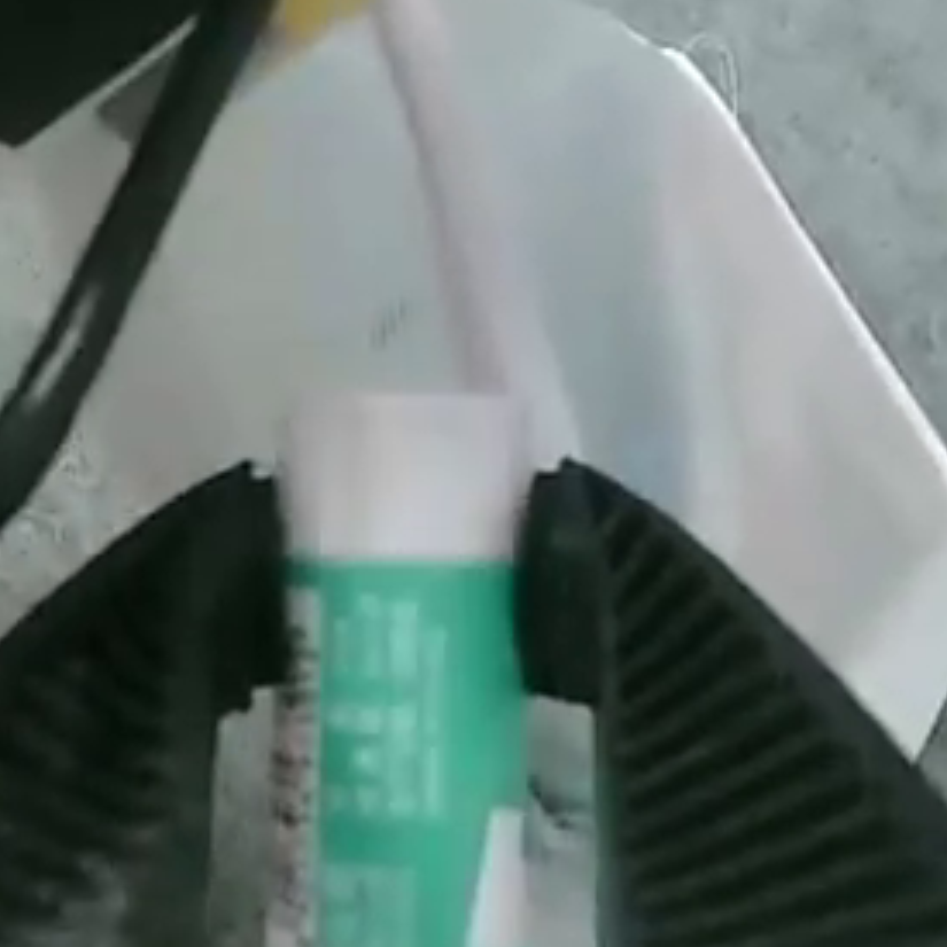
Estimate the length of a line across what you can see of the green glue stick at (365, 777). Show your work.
Physical span ≈ 2.0 cm
Opposite edges: (272, 777), (523, 778)
Span in pixels = sqrt((523 - 272)^2 + (778 - 777)^2) = 251 px
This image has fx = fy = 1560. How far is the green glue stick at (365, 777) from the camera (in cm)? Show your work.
Distance from the camera = focal length * physical span / span in pixels = 1560 * 2.0 / 251 = 12.4 cm
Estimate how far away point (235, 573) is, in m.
0.122
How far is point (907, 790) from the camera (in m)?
0.097
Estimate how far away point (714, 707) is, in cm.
10.5
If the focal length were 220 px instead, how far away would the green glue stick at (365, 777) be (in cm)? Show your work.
Distance from the camera = focal length * physical span / span in pixels = 220 * 2.0 / 251 = 1.8 cm
